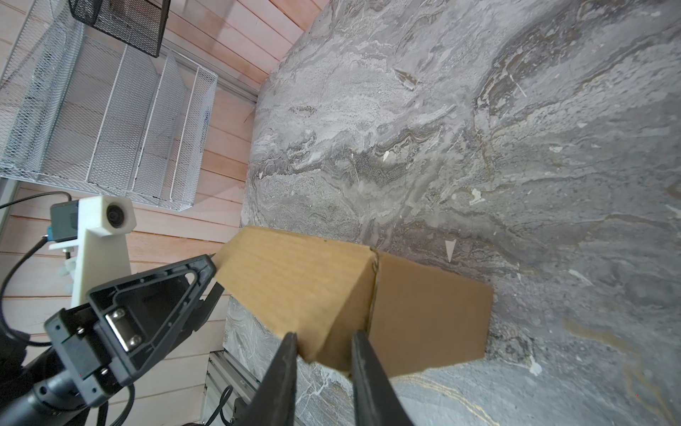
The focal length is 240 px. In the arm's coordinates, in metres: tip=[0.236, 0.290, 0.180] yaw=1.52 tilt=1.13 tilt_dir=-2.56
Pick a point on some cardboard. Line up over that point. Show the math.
Cardboard: pixel (317, 287)
Spot straight below the gripper: (321, 344)
Error right in the picture ≈ -0.007 m
Error up in the picture ≈ 0.020 m
Picture right, in the arm's axes = (cos(yaw), sin(yaw)) = (cos(1.52), sin(1.52)) = (0.051, 0.999)
Picture up, in the arm's axes = (-sin(yaw), cos(yaw)) = (-0.999, 0.051)
Move = error right · picture right + error up · picture up = -0.007 · (0.051, 0.999) + 0.020 · (-0.999, 0.051) = (-0.020, -0.006) m
Target = tip + move = (0.236, 0.290) + (-0.020, -0.006) = (0.216, 0.284) m
Length of the move = √((-0.020)² + (-0.006)²) = 0.021 m
Already lined up (within 0.02 m)? 0.021 ≥ 0.02, so no
